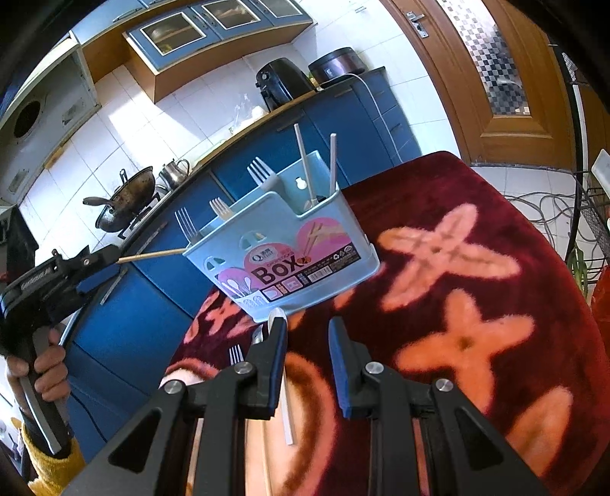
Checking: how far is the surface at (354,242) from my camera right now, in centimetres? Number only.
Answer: 23.9
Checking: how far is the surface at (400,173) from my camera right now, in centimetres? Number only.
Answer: 39.1
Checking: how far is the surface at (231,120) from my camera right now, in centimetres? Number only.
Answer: 110.8
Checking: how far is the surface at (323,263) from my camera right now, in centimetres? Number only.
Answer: 25.0
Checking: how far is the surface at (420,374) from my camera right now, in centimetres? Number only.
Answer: 14.2
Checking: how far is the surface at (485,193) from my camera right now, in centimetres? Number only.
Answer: 23.0
